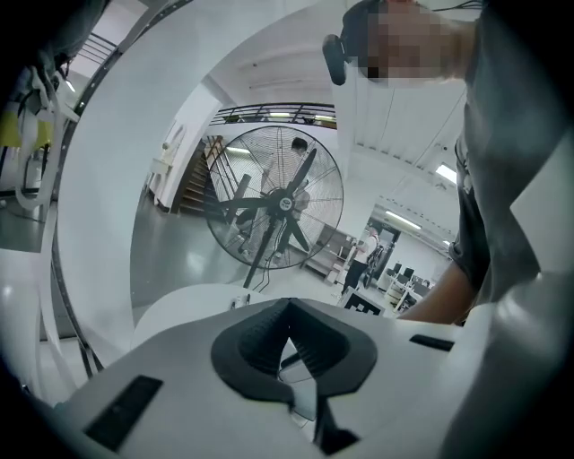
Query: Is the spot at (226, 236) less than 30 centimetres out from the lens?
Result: no
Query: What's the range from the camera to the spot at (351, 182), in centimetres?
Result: Approximately 320.5 centimetres.
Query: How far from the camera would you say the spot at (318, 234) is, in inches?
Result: The depth is 32.2 inches.
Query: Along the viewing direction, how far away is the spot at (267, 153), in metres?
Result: It's roughly 0.603 metres from the lens.
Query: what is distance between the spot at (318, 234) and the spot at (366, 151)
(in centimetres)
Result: Just about 236.5 centimetres.
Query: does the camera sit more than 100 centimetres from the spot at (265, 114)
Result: yes
